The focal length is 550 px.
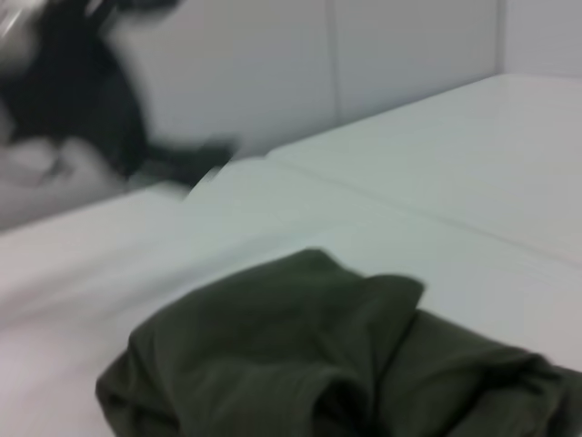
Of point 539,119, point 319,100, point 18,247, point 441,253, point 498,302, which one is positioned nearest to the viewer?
point 498,302

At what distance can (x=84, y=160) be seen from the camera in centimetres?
81.9

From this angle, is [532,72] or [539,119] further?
[532,72]

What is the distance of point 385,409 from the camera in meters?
0.303

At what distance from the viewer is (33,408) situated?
0.405 m

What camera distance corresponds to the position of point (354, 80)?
3.258 feet

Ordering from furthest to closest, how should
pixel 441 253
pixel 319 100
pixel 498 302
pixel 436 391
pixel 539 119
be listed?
pixel 319 100
pixel 539 119
pixel 441 253
pixel 498 302
pixel 436 391

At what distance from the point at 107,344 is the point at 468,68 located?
91.0cm

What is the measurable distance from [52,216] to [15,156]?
99 mm

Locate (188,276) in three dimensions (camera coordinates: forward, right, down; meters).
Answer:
(0.550, -0.107, 0.056)

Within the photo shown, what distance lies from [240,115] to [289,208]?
0.302 m

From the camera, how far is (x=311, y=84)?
0.955 m

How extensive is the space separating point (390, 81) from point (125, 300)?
0.693 metres

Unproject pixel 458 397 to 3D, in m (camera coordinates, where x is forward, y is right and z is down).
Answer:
(0.303, 0.088, 0.097)

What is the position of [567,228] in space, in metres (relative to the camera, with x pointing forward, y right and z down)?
(0.518, 0.253, 0.008)

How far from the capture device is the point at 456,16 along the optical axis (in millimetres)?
1050

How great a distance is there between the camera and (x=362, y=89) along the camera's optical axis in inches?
39.63

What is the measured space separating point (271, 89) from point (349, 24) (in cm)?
18.0

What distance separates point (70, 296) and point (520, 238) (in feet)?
1.433

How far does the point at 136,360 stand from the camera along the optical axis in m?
0.370

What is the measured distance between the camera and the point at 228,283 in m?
0.409

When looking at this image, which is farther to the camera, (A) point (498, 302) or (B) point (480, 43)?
(B) point (480, 43)

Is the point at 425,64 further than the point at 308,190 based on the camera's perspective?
Yes
